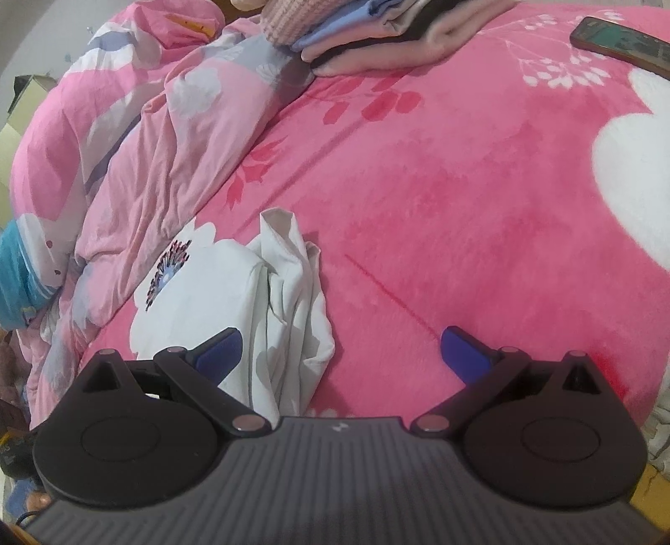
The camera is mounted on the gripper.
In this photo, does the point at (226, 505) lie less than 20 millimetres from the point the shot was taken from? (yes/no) no
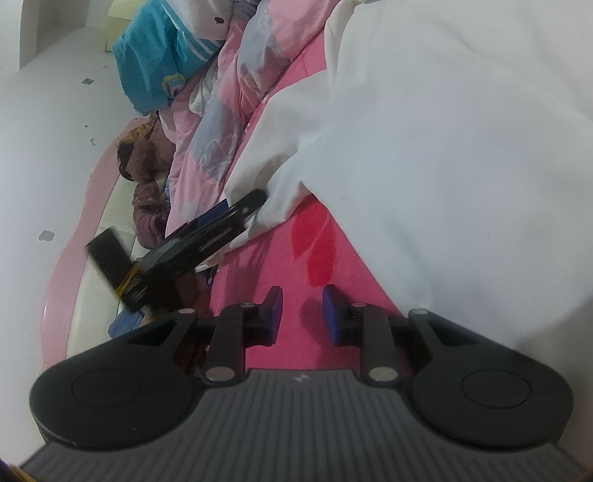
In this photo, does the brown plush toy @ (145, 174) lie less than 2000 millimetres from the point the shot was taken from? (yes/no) yes
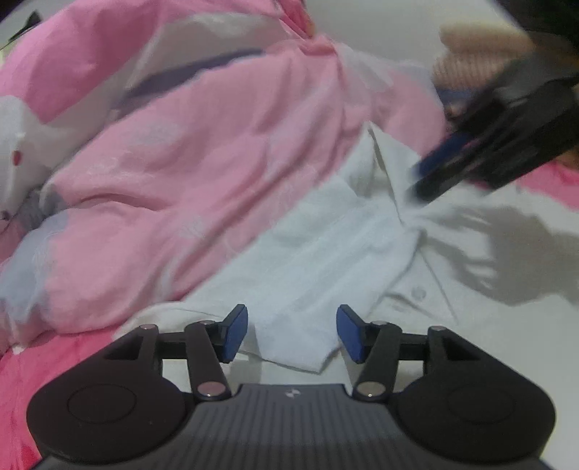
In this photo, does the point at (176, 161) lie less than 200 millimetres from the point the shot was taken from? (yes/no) no
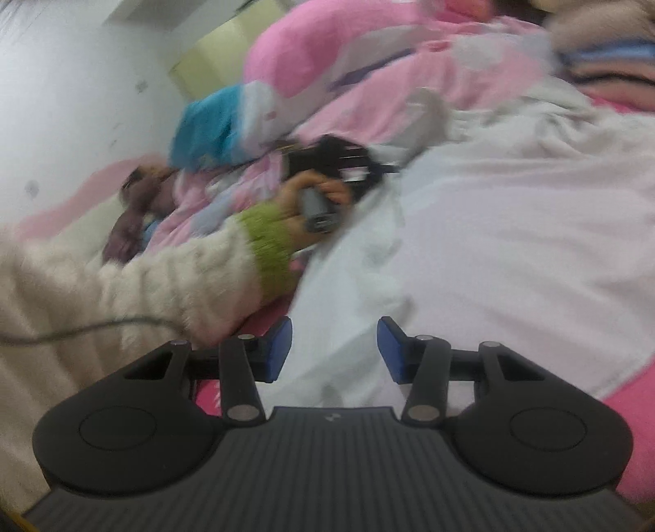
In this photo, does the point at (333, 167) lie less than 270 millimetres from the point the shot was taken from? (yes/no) no
